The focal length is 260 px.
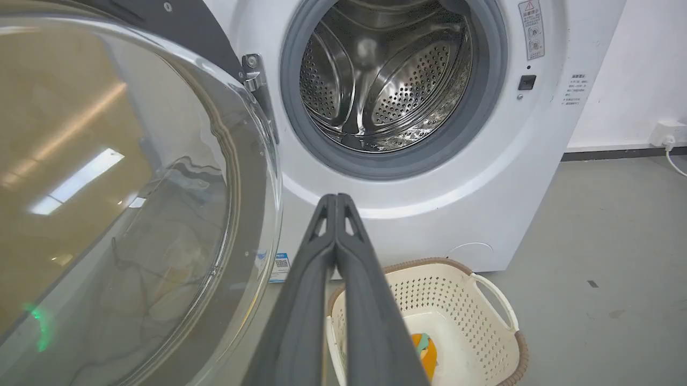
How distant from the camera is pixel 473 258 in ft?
1.96

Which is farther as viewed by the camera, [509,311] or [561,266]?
[561,266]

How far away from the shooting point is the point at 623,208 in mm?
798

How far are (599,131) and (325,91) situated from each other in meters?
1.06

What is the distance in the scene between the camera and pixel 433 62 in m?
0.66

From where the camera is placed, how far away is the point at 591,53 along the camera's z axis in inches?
13.43

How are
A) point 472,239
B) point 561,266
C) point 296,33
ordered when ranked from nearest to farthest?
point 296,33 < point 472,239 < point 561,266

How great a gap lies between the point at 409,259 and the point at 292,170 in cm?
33.2

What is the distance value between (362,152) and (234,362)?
489 mm

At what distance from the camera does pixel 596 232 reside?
2.400 feet

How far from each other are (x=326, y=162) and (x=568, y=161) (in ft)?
3.64

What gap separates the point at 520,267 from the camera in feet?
2.18

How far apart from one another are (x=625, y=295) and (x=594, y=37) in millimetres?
619

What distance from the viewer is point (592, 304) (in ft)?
1.87

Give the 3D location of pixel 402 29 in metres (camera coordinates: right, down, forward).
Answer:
(0.153, -0.388, 0.629)

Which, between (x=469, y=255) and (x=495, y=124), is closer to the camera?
(x=495, y=124)

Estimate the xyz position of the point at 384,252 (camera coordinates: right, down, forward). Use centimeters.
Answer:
(9.8, 14.4, 57.8)

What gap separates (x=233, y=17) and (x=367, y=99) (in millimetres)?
500

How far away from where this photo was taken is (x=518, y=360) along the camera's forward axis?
1.223ft

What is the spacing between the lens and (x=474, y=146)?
451mm

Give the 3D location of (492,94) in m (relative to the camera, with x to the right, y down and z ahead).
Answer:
(0.235, -0.143, 0.395)

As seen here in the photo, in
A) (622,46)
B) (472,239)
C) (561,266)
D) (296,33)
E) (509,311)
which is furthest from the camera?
(622,46)
